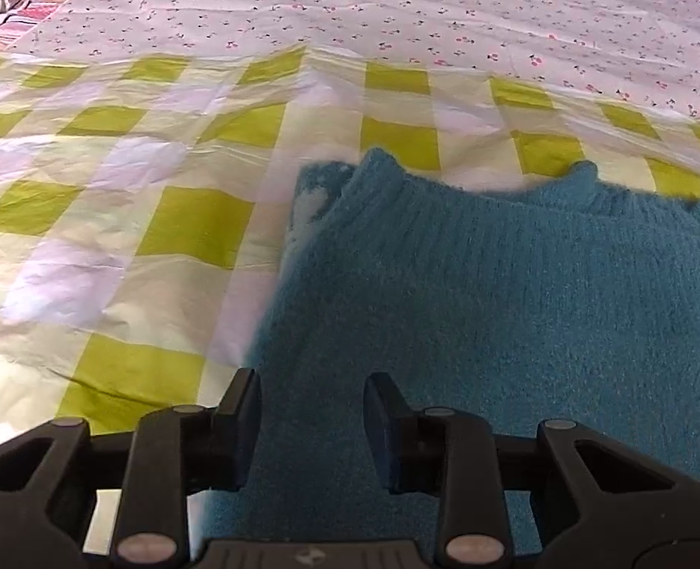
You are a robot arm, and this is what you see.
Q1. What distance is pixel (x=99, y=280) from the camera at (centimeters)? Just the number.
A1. 25.9

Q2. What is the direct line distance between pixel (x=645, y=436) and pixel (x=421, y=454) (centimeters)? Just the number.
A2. 13.7

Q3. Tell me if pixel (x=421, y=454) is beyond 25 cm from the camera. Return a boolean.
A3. false

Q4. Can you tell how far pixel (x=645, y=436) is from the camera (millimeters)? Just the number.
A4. 190

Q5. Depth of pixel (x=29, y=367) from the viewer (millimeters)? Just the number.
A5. 217

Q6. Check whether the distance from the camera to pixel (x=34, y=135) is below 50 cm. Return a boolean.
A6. true

